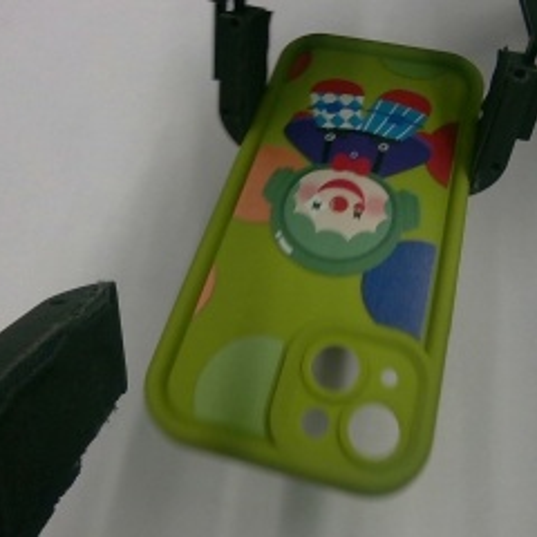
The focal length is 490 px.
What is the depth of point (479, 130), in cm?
15.5
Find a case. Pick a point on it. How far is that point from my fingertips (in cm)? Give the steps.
Where the fingertips would meet: at (356, 277), depth: about 11.2 cm
Case: at (332, 278), depth: about 14.4 cm
Forward = object depth - fingertip depth = 14.4 - 11.2 = 3.2 cm
Right of the fingertips: about -0.4 cm
Down from the fingertips: about 0.1 cm
Straight-line distance = sqrt(forward^2 + right^2 + down^2) = sqrt(3.2^2 + (-0.4)^2 + 0.1^2) = 3.2 cm
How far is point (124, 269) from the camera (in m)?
0.240
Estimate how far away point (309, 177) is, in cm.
15.9
